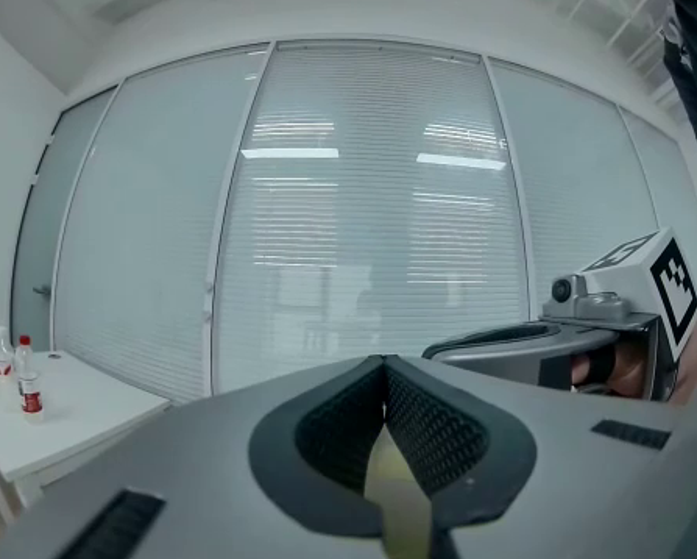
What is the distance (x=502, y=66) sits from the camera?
2.511 ft

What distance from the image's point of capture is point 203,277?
0.764 metres

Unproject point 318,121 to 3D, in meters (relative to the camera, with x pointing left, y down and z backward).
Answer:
(0.133, -0.611, -0.796)

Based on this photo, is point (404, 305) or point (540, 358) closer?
point (540, 358)

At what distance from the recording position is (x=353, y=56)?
2.687 feet

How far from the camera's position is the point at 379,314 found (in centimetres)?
74.1

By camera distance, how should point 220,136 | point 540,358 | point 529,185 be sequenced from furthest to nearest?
1. point 220,136
2. point 529,185
3. point 540,358

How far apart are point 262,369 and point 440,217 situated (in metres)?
0.777

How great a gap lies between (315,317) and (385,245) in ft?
1.051

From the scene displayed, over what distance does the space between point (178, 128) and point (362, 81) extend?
857 mm

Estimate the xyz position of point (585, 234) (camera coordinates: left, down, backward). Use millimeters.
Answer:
(-994, -152, -690)

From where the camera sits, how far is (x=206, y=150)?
0.807 meters

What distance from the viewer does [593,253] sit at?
68.2cm

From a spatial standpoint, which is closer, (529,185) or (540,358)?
(540,358)

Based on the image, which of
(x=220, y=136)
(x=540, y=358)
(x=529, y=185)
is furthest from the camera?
(x=220, y=136)

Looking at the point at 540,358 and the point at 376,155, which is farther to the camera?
the point at 376,155

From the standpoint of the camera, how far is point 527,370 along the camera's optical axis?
0.103 metres

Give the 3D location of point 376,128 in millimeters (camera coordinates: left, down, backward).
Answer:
(-96, -574, -781)

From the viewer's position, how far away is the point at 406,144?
0.769 m

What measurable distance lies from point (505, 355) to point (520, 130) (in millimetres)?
1145

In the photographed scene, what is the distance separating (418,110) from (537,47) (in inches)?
45.25

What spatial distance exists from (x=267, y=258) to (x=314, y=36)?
113.2 cm

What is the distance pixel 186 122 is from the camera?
0.828 m
